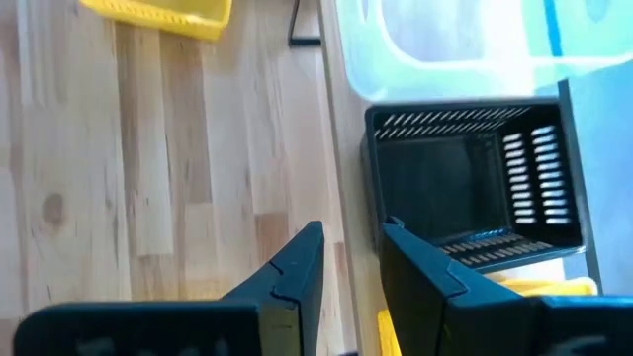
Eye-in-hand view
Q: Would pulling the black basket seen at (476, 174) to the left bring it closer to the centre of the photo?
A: yes
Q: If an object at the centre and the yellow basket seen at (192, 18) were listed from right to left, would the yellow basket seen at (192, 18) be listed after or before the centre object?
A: after
